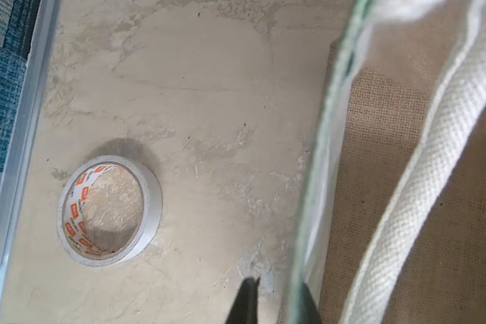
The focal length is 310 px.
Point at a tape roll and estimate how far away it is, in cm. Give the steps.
Location: (74, 239)
Opposite edges: (59, 202), (159, 222)
Apparent span = √((159 − 59)² + (222 − 202)²) = 102 px
Actual span ≈ 9.9 cm
Distance from the camera = focal length × actual span ÷ apparent span = 310 × 9.9 ÷ 102 = 30.1 cm
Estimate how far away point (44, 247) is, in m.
0.304
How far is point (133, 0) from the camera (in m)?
0.355
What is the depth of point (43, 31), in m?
0.392
